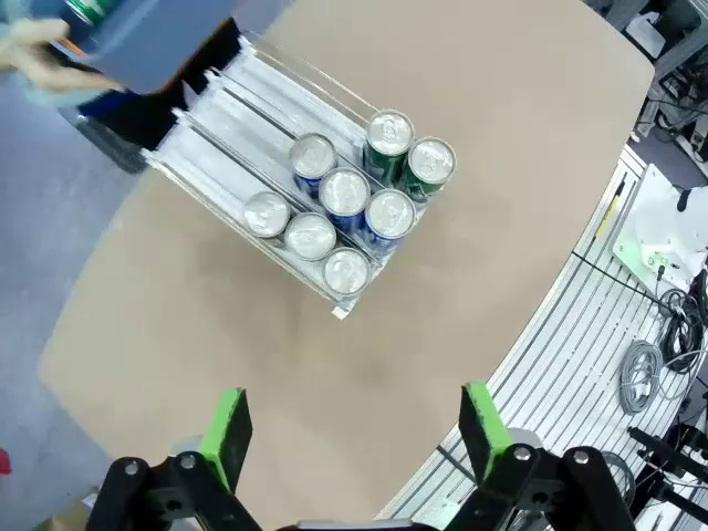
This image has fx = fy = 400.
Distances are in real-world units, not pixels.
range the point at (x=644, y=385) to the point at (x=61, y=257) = 2075 millimetres
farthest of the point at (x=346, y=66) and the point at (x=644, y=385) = The point at (x=644, y=385)
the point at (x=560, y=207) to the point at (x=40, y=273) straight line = 1957 millimetres
